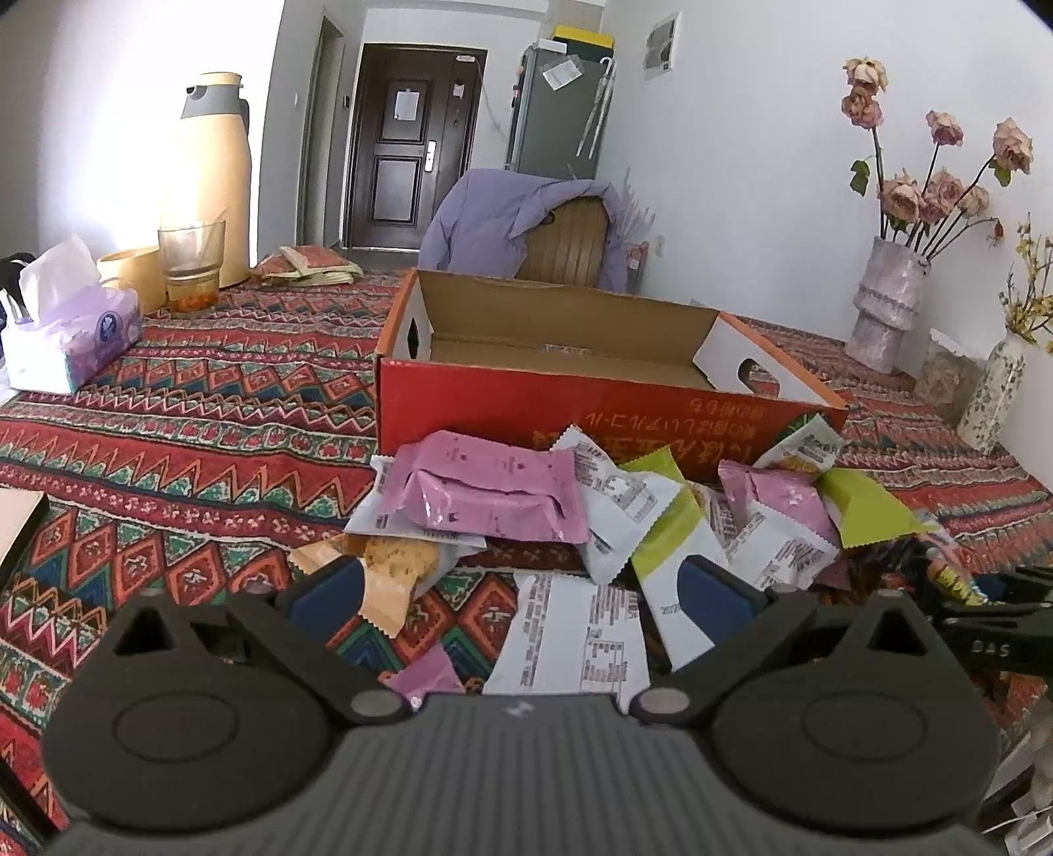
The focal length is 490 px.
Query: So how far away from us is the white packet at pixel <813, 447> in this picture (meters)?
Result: 0.28 meters
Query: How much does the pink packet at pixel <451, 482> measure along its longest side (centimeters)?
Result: 9 centimeters
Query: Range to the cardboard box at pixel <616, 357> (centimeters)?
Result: 50 centimeters
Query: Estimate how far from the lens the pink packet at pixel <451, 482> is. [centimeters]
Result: 22 centimeters
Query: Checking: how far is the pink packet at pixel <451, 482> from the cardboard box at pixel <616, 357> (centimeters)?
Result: 33 centimeters
